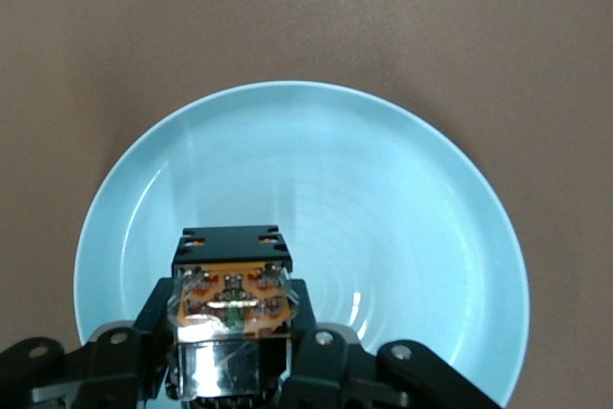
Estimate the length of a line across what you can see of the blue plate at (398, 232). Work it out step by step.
Real span ~ 17.0 cm
Edges: (95, 196), (522, 260)
Apparent span = sqrt((522 - 95)**2 + (260 - 196)**2) = 432 px
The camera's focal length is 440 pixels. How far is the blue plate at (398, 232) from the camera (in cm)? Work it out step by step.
Depth = focal length * real span / apparent span = 440 * 17.0 / 432 = 17.3 cm
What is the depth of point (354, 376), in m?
0.107
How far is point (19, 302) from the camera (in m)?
0.215
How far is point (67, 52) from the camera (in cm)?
19.7
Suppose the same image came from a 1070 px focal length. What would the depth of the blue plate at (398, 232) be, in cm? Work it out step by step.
Depth = focal length * real span / apparent span = 1070 * 17.0 / 432 = 42.1 cm
